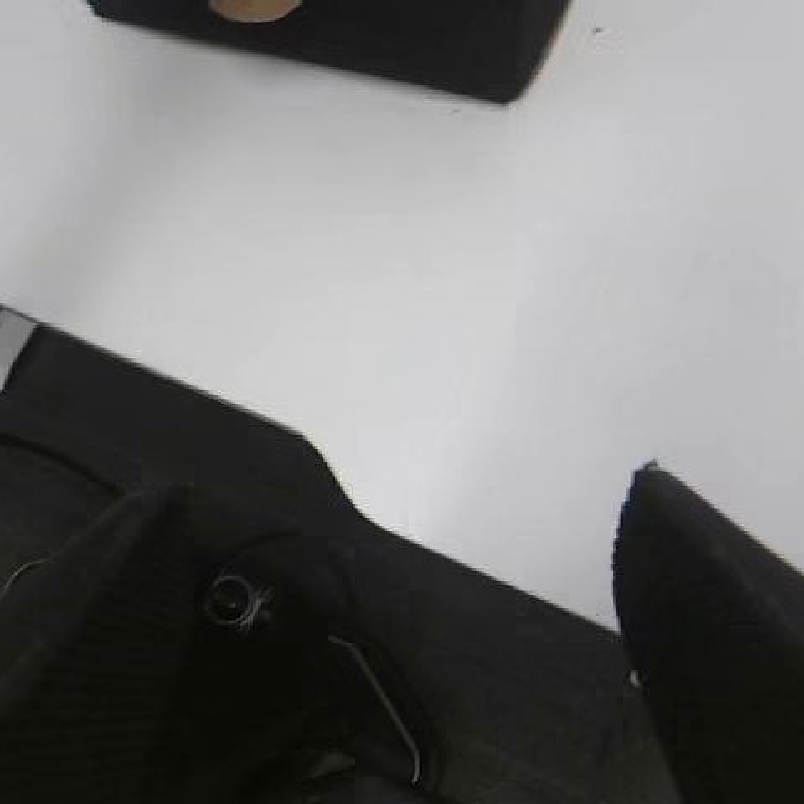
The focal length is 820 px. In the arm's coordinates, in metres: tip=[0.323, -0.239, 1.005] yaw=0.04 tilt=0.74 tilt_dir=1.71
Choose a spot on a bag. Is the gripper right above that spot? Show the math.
Bag: pixel (376, 34)
Going straight down, the gripper lands at: (463, 626)
Offset right in the picture ≈ -0.023 m
Offset up in the picture ≈ 0.244 m
Picture right, in the arm's axes = (cos(yaw), sin(yaw)) = (cos(0.04), sin(0.04)) = (0.999, 0.040)
Picture up, in the arm's axes = (-sin(yaw), cos(yaw)) = (-0.040, 0.999)
Move = offset right × picture right + offset up × picture up = -0.023 × (0.999, 0.040) + 0.244 × (-0.040, 0.999) = (-0.033, 0.243) m
Goal = tip + move = (0.323, -0.239) + (-0.033, 0.243) = (0.290, 0.004) m
Distance to move = √((-0.033)² + 0.243²) = 0.245 m
Lined up (within 0.02 m)? 0.245 ≥ 0.02, so no
